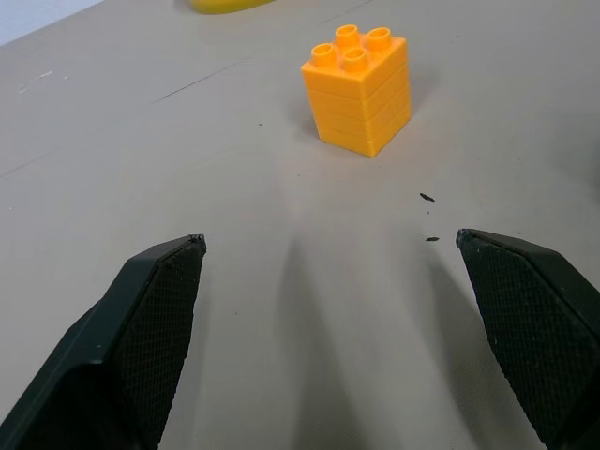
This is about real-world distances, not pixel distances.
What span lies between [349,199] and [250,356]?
0.234ft

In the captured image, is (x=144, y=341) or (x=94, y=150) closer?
(x=144, y=341)

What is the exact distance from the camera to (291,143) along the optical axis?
0.177 metres

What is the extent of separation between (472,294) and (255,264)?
2.86 inches

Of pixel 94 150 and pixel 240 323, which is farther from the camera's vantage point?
pixel 94 150

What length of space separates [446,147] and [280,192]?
0.237ft

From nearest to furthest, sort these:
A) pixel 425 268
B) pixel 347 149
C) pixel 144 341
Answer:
1. pixel 144 341
2. pixel 425 268
3. pixel 347 149

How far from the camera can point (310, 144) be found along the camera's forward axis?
0.173 metres

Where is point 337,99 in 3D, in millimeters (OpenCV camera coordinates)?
(14, -49, 144)

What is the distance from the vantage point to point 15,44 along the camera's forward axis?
1.585ft

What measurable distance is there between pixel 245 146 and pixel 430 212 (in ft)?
0.318

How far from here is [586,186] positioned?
0.398 feet

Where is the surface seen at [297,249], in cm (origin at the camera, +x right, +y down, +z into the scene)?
(-0.1, 0.9, 13.6)

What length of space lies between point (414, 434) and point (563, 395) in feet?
0.125

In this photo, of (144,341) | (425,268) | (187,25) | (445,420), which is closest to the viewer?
(144,341)

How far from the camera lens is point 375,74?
0.136 metres

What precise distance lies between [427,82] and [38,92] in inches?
13.22

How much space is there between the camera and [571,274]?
0.219ft

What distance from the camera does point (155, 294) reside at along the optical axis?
6.9 centimetres

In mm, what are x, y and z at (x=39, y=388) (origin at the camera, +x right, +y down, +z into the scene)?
(-38, 24, 54)

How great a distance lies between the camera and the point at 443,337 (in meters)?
0.101

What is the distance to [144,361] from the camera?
0.209 feet

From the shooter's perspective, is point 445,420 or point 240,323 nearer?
point 445,420
